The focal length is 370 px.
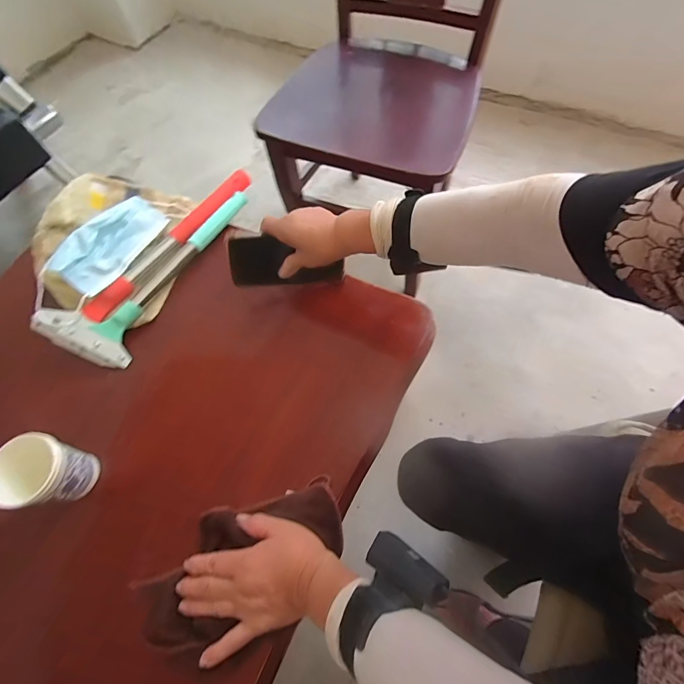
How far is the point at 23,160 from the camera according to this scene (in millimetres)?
894

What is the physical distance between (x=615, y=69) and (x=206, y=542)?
5.667 feet

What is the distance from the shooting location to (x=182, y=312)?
0.544 meters

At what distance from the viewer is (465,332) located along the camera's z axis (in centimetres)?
97.6

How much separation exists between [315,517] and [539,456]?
291mm

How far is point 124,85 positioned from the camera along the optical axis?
1.577m

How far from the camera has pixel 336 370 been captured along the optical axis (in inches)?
20.74

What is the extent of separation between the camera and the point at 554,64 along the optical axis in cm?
125.2

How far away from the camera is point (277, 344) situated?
20.67 inches

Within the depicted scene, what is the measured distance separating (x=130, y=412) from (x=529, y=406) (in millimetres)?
882

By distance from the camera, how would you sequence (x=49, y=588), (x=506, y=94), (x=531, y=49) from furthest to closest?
(x=506, y=94) → (x=531, y=49) → (x=49, y=588)

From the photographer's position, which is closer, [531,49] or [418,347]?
[418,347]

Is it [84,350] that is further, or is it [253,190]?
[253,190]

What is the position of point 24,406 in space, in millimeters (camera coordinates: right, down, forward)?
(-465, 95, 537)

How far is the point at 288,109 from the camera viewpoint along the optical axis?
2.475 feet

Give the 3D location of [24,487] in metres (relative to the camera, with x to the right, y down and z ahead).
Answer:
(-0.322, 0.147, 0.372)

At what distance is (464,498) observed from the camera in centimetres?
48.5

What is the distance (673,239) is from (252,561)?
1.399ft

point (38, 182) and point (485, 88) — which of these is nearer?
point (38, 182)

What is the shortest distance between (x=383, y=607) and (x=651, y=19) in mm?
1652

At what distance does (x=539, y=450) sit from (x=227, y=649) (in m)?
0.412

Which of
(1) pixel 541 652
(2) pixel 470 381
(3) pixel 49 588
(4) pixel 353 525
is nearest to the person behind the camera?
(1) pixel 541 652

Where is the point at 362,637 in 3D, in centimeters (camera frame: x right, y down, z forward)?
(1.6, 23.3, 29.0)
